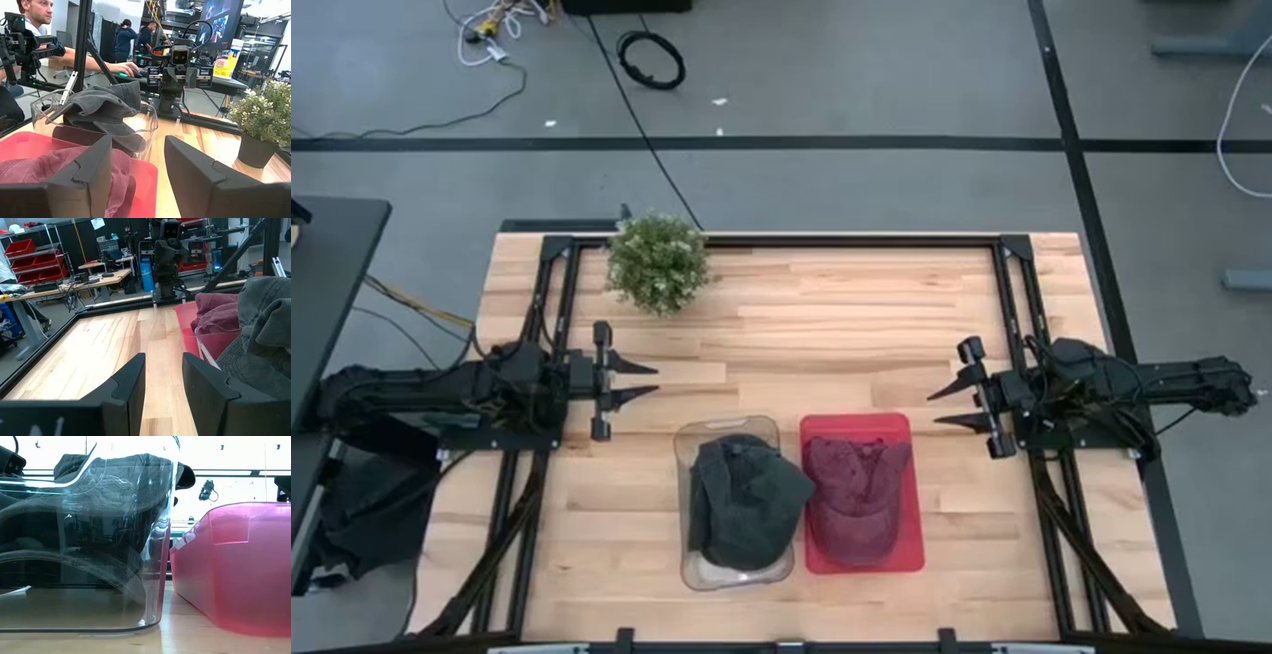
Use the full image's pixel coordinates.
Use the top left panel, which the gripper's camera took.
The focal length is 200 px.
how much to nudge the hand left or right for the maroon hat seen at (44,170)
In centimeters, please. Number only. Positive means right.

-11.8

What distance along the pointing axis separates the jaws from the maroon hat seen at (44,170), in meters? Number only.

0.131

